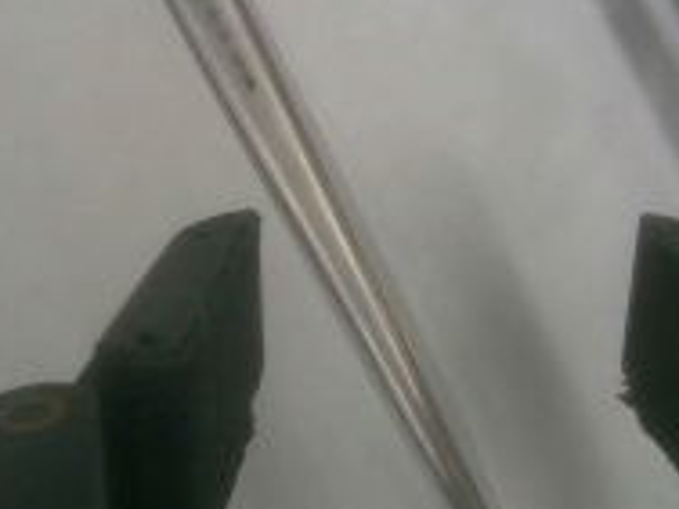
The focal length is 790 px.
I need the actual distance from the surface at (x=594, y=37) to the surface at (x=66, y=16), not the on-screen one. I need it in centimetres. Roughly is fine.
Going straight from the surface at (x=594, y=37) to the surface at (x=66, y=16) covers 10 cm.
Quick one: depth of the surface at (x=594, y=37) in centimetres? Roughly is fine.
The image puts the surface at (x=594, y=37) at a depth of 15 cm.
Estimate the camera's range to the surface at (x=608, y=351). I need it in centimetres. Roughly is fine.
From where the picture was taken, the surface at (x=608, y=351) is about 14 cm away.
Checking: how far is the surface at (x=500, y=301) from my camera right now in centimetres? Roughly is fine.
From the viewpoint of this photo, the surface at (x=500, y=301) is 15 cm away.
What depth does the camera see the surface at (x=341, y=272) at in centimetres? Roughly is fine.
The surface at (x=341, y=272) sits 15 cm from the camera.
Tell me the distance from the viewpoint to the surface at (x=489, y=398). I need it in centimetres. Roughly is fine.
The surface at (x=489, y=398) is at a depth of 15 cm.
